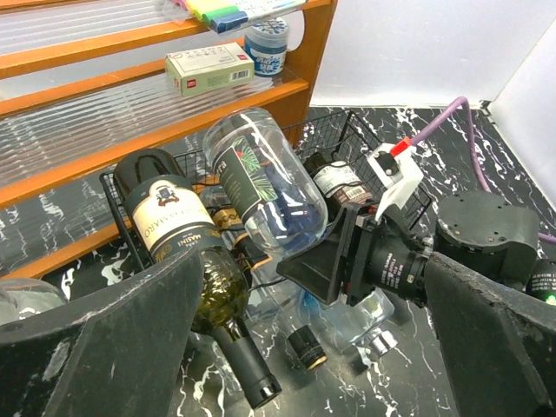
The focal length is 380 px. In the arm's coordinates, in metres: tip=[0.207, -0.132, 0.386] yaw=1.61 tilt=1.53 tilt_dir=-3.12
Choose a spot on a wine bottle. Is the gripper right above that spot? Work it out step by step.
Wine bottle: pixel (163, 208)
Going straight down, the gripper lands at: (252, 384)
Error right in the image ≈ -0.105 m
Error up in the image ≈ 0.154 m
Image right, in the arm's axes = (cos(yaw), sin(yaw)) = (cos(1.61), sin(1.61)) = (-0.039, 0.999)
Image up, in the arm's axes = (-sin(yaw), cos(yaw)) = (-0.999, -0.039)
Move = error right × image right + error up × image up = -0.105 × (-0.039, 0.999) + 0.154 × (-0.999, -0.039) = (-0.150, -0.111) m
Goal = tip + move = (0.207, -0.132) + (-0.150, -0.111) = (0.057, -0.243) m
Distance to move = √((-0.150)² + (-0.111)²) = 0.187 m
Lined up (within 0.02 m)? 0.187 ≥ 0.02, so no
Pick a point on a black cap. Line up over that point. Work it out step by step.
Black cap: pixel (301, 339)
Going straight down, the gripper lands at: (252, 384)
Error right in the image ≈ 0.062 m
Error up in the image ≈ 0.075 m
Image right, in the arm's axes = (cos(yaw), sin(yaw)) = (cos(1.61), sin(1.61)) = (-0.039, 0.999)
Image up, in the arm's axes = (-sin(yaw), cos(yaw)) = (-0.999, -0.039)
Move = error right × image right + error up × image up = 0.062 × (-0.039, 0.999) + 0.075 × (-0.999, -0.039) = (-0.077, 0.059) m
Goal = tip + move = (0.207, -0.132) + (-0.077, 0.059) = (0.130, -0.073) m
Distance to move = √((-0.077)² + 0.059²) = 0.097 m
Lined up to begin with (within 0.02 m)? 0.097 ≥ 0.02, so no
